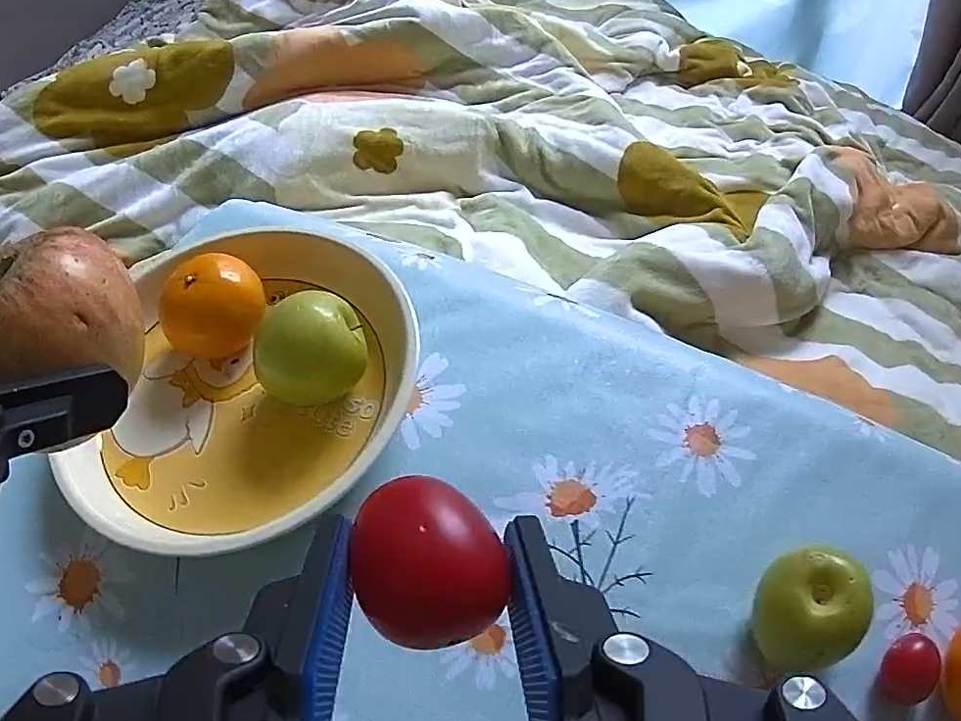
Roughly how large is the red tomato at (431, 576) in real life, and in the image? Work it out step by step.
Physical size ~ 3.4 cm
Edge pixels: (380, 486), (468, 639)
Size in pixels = sqrt((468 - 380)**2 + (639 - 486)**2) = 177 px
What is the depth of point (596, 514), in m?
0.26
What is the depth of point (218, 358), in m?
0.30
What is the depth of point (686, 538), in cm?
24.6
